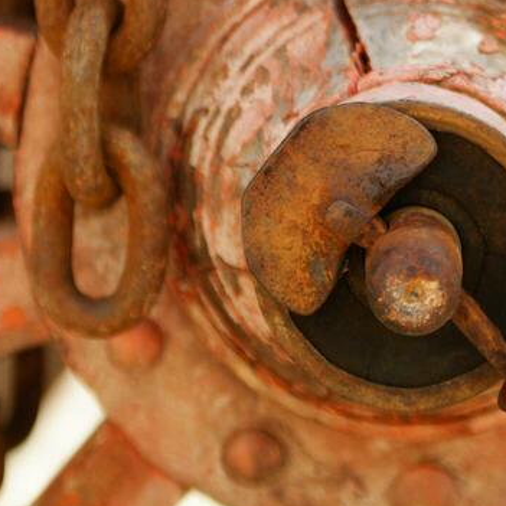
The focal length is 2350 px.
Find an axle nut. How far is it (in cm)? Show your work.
Pixel: (415, 273)
Opposite edges: (408, 336), (423, 209)
Size in the image = sqrt((423 - 408)**2 + (336 - 209)**2) = 128 px
Real size ~ 4.2 cm
Distance from the camera = focal length * real size / size in the image = 2350 * 4.2 / 128 = 77.1 cm
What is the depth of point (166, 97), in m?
0.93
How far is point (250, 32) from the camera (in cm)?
93.2
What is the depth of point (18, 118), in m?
0.95
